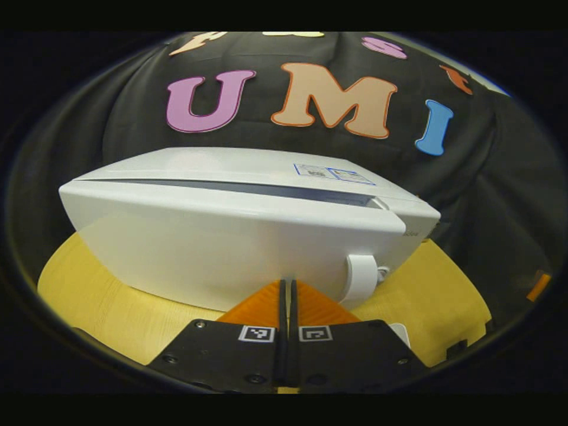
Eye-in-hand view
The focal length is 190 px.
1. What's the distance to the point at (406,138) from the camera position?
approximately 49.9cm
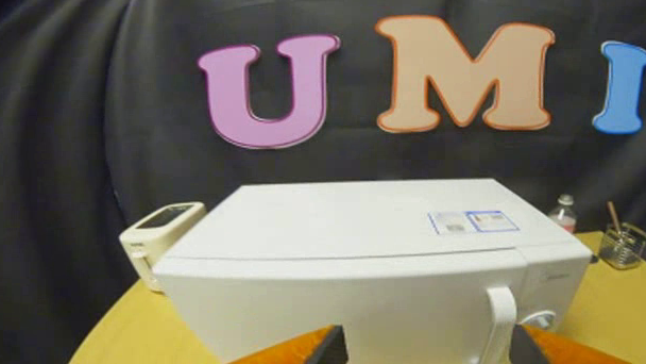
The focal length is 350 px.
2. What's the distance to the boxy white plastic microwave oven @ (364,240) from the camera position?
approximately 32.7cm
